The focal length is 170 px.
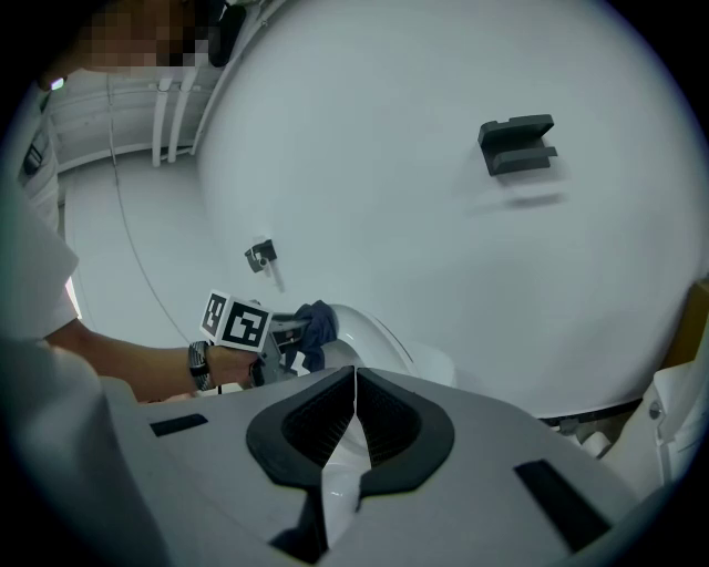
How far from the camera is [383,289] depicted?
58.0 cm

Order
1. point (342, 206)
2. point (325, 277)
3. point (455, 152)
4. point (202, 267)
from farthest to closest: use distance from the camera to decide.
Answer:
point (202, 267) → point (325, 277) → point (342, 206) → point (455, 152)

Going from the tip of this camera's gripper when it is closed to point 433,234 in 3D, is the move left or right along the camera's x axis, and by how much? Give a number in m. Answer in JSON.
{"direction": "right", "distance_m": 0.219}

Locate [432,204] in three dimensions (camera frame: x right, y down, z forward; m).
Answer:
(0.202, -0.218, 0.401)

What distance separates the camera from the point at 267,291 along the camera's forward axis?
41.58 inches

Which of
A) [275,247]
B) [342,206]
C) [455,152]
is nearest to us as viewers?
[455,152]

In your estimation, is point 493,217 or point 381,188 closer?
point 493,217

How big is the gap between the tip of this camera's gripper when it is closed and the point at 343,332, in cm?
21.0

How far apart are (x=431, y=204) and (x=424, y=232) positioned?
0.08m

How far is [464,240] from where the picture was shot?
39.2cm

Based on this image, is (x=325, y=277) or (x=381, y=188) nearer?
(x=381, y=188)

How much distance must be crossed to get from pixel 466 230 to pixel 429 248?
113 mm

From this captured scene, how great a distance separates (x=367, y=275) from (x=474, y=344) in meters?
0.44

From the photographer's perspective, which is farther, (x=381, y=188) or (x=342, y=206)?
(x=342, y=206)

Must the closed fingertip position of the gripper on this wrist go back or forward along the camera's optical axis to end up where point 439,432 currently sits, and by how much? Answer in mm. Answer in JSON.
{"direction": "back", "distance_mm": 62}

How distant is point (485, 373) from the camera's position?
0.47m

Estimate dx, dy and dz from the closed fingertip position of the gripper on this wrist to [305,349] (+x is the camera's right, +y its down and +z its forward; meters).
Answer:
(-0.096, 0.074, 0.201)

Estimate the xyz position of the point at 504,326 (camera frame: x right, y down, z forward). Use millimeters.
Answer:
(441, 123, 397)

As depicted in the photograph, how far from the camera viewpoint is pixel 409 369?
9.96 inches

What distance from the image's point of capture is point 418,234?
1.483 ft

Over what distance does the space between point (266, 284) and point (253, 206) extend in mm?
494

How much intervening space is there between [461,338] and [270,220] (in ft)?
3.25

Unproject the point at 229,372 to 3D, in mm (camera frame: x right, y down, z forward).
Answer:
(-185, 127, 190)

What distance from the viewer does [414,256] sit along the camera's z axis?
1.579 feet

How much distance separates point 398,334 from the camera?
618mm

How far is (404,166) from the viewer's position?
39.8 cm

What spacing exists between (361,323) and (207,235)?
196.9cm
